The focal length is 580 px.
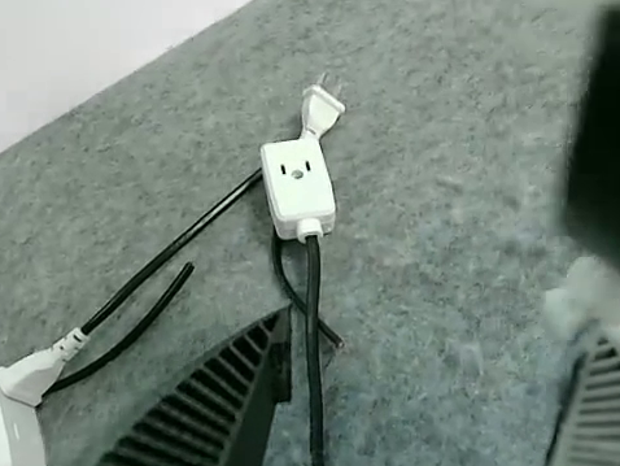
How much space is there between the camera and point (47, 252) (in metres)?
0.33

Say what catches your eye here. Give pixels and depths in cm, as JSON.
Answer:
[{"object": "loose plug", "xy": [321, 110], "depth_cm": 29.2}, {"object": "single outlet socket", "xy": [295, 182], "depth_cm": 25.7}]

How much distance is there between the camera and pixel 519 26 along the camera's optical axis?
1.012ft

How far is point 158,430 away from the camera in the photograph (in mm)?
91

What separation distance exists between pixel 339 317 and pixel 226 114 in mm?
164

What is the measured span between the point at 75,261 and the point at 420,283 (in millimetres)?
187

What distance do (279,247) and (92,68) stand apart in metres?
0.24

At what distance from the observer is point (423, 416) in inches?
7.97

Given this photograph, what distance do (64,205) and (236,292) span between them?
0.15 m

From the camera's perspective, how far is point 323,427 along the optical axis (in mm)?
212

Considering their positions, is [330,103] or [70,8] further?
[70,8]

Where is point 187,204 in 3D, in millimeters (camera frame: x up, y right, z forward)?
(15, -65, 311)

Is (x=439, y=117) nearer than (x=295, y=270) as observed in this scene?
No

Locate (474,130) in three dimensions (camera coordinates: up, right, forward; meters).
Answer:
(0.048, 0.077, 0.275)

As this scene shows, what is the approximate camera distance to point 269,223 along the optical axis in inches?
11.13

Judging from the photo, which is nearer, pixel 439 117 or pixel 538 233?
pixel 538 233

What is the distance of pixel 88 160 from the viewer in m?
0.37

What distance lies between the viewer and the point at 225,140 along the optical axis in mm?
333
